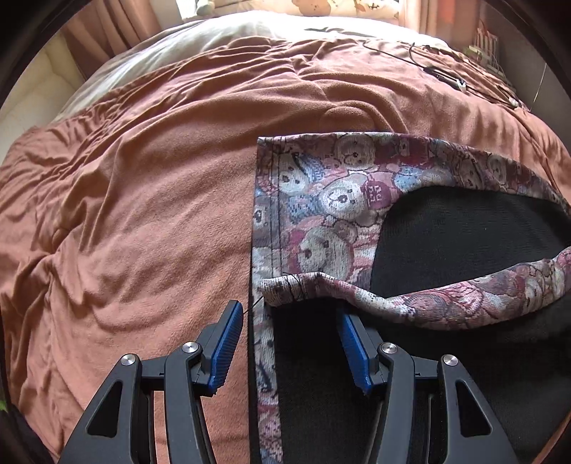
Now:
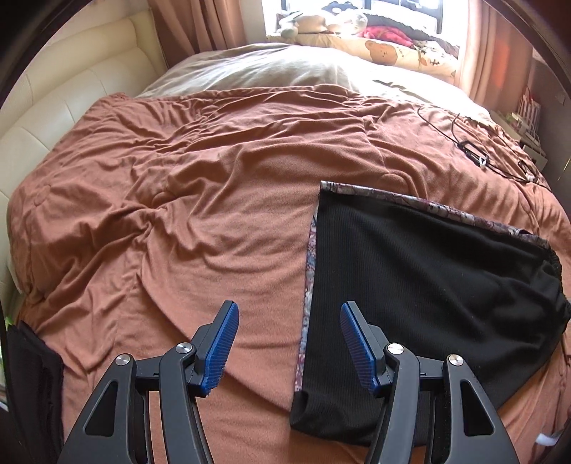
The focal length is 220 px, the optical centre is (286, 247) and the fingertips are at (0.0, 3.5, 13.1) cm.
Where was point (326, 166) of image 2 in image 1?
[234, 122]
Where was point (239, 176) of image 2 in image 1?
[119, 179]
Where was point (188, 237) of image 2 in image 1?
[78, 286]
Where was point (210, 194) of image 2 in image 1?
[93, 217]
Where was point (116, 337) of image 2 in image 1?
[60, 420]
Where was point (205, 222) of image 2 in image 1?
[91, 259]
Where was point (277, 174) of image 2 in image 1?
[164, 158]
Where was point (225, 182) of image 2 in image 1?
[105, 194]
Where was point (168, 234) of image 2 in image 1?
[62, 286]
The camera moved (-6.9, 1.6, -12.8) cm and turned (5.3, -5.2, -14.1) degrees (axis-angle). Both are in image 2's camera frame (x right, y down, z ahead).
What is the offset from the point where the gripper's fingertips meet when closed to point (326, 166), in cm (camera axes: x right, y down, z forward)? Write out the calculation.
In image 1: (234, 122)
Lens distortion: too large to triangulate
Depth by eye ≈ 33.4 cm
Right of the camera ≈ 6.4 cm
Down from the camera ≈ -13.1 cm
From the fingertips = (right, down, depth) - fingertips = (6.4, -13.1, 33.4) - (0.0, 3.5, 13.1) = (6.4, -16.6, 20.3) cm
Would the fingertips close on that exact spot? no
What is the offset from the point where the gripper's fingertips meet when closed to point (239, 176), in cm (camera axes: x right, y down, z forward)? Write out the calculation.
In image 1: (119, 179)
Lens distortion: too large to triangulate
Depth by eye ≈ 33.3 cm
Right of the camera ≈ -7.5 cm
Down from the camera ≈ -11.4 cm
From the fingertips = (right, down, depth) - fingertips = (-7.5, -11.4, 33.3) - (0.0, 3.5, 13.1) = (-7.5, -14.9, 20.2) cm
Would the fingertips close on that exact spot? no
